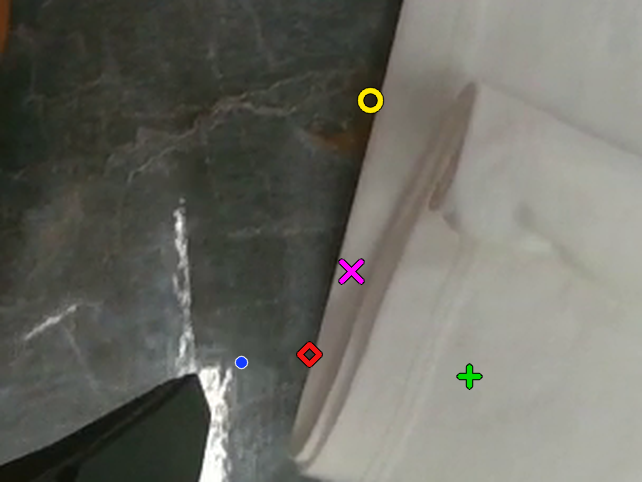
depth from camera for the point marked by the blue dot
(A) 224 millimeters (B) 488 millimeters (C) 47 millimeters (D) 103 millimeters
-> A
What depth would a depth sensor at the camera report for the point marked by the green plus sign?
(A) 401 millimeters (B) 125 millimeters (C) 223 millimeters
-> C
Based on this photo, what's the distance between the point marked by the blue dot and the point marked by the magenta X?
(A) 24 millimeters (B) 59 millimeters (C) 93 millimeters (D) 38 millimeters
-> D
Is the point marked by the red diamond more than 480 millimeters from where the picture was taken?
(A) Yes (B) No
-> B
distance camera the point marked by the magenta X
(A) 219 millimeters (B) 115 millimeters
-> A
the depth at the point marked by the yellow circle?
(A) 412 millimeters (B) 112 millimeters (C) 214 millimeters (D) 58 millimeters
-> C
